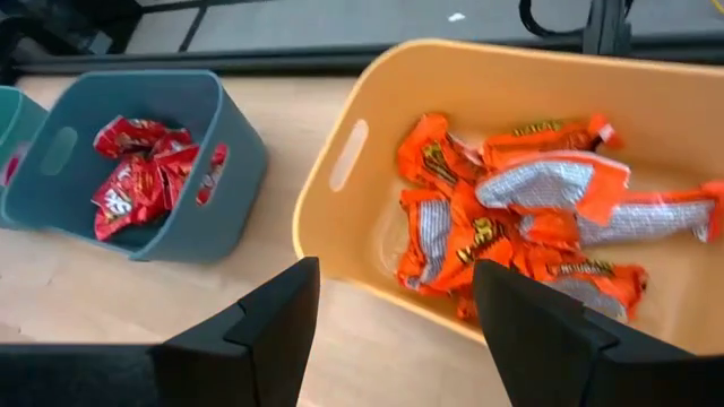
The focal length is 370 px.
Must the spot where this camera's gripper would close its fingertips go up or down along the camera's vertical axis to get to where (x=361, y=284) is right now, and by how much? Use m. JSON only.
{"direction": "down", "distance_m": 0.024}

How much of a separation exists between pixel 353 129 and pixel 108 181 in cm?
28.3

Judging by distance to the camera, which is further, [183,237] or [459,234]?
[183,237]

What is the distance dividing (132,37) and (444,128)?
2.747 m

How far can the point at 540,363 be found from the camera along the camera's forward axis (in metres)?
0.073

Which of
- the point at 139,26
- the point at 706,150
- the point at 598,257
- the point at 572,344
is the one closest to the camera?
the point at 572,344

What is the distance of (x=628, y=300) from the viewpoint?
17.9cm

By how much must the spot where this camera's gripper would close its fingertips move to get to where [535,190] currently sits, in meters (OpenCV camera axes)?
(0.079, -0.026, 0.081)

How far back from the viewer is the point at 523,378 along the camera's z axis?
3.11 inches

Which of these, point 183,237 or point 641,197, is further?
point 183,237

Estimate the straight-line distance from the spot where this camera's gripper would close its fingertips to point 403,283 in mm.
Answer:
111

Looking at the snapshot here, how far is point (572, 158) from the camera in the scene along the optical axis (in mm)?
183

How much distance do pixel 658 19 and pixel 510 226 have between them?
137.3 cm

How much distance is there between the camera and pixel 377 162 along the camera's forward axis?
24.3 centimetres

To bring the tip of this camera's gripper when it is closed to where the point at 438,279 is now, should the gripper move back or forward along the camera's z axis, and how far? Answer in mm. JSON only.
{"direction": "forward", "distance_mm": 87}

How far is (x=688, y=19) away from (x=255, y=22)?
1.754 m

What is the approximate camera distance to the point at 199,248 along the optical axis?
0.264 metres

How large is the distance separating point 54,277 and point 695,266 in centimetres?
52.1

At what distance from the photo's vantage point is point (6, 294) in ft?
1.267

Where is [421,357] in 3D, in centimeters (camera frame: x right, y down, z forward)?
(3.5, 9.3, 22.3)

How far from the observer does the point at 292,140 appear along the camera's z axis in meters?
0.321

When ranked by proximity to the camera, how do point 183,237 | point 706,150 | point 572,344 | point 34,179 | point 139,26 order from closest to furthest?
point 572,344 < point 706,150 < point 183,237 < point 34,179 < point 139,26

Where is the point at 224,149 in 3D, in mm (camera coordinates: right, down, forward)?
(-101, -40, 263)

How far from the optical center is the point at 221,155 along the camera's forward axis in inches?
10.44

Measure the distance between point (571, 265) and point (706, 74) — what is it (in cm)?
10.0

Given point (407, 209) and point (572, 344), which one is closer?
point (572, 344)

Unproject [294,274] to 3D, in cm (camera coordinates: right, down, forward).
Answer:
(-1.7, 1.7, 9.1)
